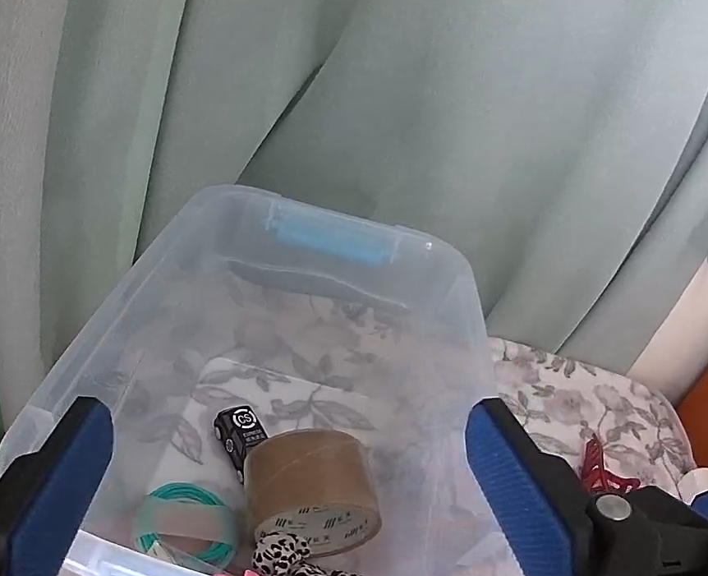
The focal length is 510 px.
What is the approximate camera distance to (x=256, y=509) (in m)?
0.273

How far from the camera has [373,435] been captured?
425 millimetres

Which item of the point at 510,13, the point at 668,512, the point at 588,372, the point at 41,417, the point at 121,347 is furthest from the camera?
the point at 588,372

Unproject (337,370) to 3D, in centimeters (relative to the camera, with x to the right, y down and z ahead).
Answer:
(-1.5, 7.9, 48.1)

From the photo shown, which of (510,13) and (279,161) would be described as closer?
(510,13)

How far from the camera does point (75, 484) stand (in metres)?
0.083

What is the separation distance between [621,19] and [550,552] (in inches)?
16.79

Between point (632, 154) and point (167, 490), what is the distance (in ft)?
1.522

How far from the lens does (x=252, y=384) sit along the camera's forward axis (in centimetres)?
43.6

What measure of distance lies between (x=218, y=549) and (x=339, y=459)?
95mm

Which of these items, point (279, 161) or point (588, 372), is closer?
point (279, 161)

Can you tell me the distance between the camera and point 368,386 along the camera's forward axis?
473mm

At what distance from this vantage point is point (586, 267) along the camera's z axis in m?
0.482

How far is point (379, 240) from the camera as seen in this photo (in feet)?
1.269

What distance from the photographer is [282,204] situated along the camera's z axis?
14.91 inches

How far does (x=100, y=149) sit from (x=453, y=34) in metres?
0.279

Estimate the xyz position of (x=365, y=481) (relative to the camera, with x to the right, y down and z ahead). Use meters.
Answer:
(0.009, 0.119, 0.296)

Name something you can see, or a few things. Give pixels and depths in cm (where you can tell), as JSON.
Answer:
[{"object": "small black toy car", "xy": [241, 430], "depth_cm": 36.3}, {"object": "clear plastic container", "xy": [158, 295]}, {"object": "leopard-print scrunchie", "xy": [314, 570], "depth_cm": 25.6}]
